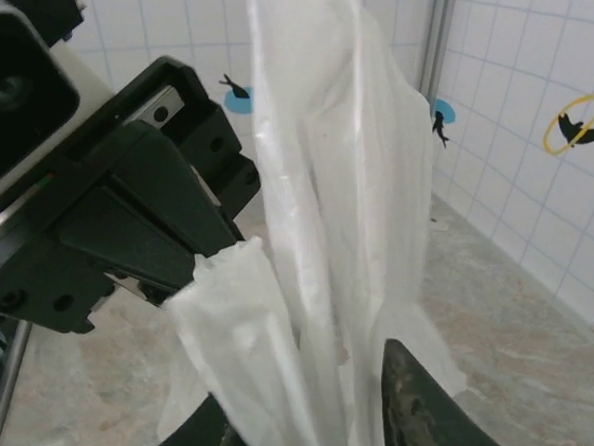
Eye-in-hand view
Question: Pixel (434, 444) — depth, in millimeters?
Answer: Estimated at 58 mm.

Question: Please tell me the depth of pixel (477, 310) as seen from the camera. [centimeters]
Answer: 58.9 cm.

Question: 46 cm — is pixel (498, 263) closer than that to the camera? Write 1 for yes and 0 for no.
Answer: 0

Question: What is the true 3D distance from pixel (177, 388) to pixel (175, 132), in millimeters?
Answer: 397 mm

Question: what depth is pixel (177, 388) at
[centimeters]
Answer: Maybe 48.1 cm.

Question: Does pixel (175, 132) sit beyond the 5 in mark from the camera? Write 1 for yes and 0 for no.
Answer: 1

